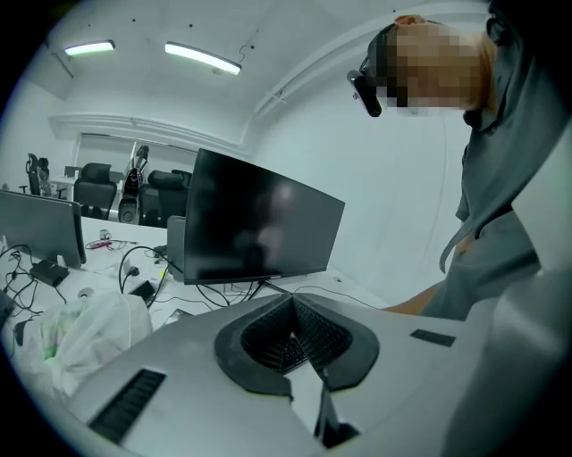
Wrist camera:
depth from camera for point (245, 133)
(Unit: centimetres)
Its depth is about 253.6 cm.
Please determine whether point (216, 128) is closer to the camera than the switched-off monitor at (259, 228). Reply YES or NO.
NO
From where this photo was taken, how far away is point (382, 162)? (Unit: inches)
32.1 in or so.
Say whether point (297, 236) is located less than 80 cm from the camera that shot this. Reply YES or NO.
YES
